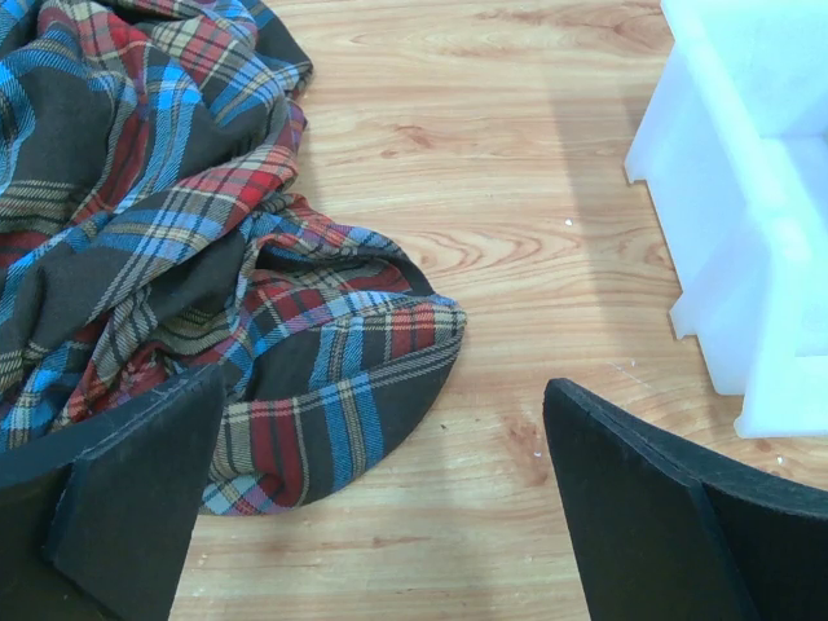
Find the distance between the plaid shirt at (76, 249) and the camera.
Looks like 19.2 centimeters.
How much more forward travel do the fingers need to be level with the white plastic bin at (813, 188)?
14.8 centimeters or so.
Find the left/right offset of the white plastic bin at (813, 188) relative to the tips of the gripper.
I'd say 21.1 centimeters to the right.
Check whether the plaid shirt lies right of the TCP. (yes/no)
No
